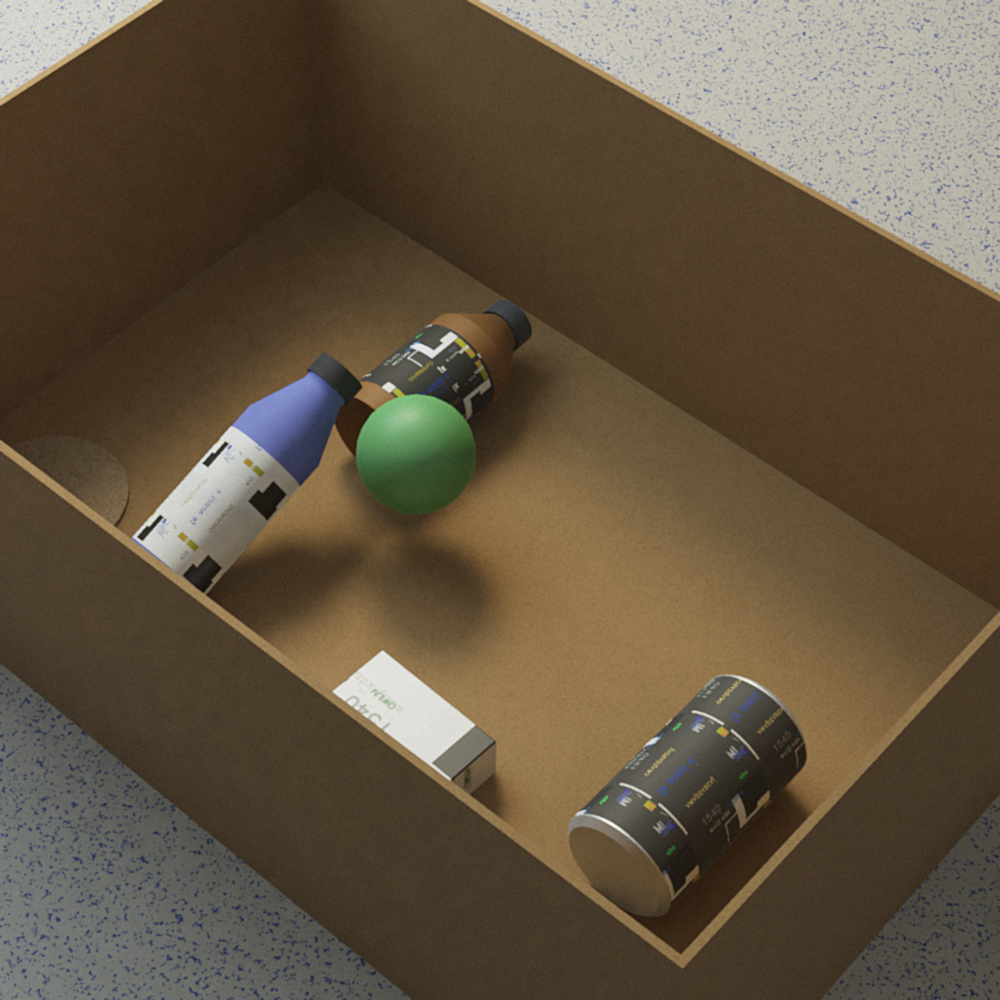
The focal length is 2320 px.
distance camera to the can near 687,795 (metres): 1.15
the ball near 416,454 distance from lens (metres): 1.26
the spot at 130,0 depth estimate (metres): 1.65
the spot at 927,101 or the spot at 389,641 in front: spot at 389,641
farther from camera (the bottle near 443,366 vs the spot at 329,783): bottle near 443,366
